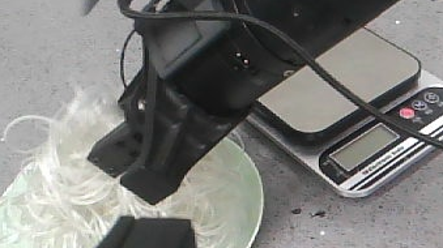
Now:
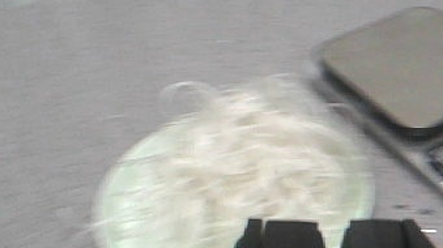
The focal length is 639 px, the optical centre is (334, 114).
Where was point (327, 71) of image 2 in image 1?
hidden
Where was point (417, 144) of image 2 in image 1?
[312, 148]
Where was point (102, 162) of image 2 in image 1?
out of view
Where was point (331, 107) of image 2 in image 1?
hidden
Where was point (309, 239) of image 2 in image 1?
on the gripper
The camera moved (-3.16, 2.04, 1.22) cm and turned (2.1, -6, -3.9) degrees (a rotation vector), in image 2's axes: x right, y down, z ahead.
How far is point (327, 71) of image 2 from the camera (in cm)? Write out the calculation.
In image 1: hidden, so can't triangulate
Depth ≈ 52.4 cm
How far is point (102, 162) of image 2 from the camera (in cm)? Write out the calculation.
In image 1: out of view, so can't triangulate
Depth ≈ 49.8 cm
